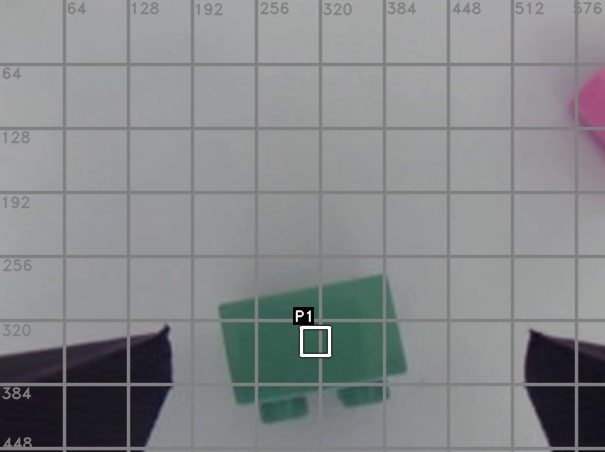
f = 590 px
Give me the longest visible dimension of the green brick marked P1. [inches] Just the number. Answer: 1.2
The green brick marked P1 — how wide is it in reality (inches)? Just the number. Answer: 0.7
